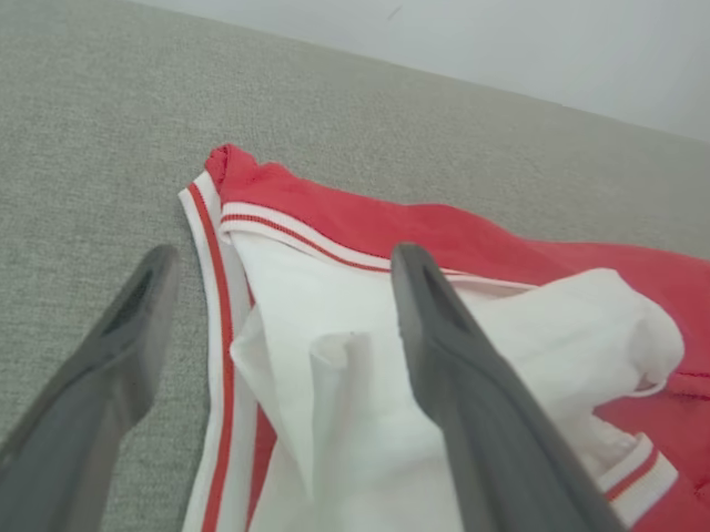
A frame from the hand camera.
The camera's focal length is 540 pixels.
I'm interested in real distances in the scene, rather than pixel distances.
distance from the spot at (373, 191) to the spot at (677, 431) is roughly 6.0 inches
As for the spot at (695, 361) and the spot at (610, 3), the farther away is the spot at (610, 3).
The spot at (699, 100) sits 29.8 inches from the camera.
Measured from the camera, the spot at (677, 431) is 8.7 inches away.
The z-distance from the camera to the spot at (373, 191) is 10.1 inches.
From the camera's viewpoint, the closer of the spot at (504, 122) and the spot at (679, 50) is the spot at (504, 122).
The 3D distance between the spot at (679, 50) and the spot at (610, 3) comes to 5.1 inches.
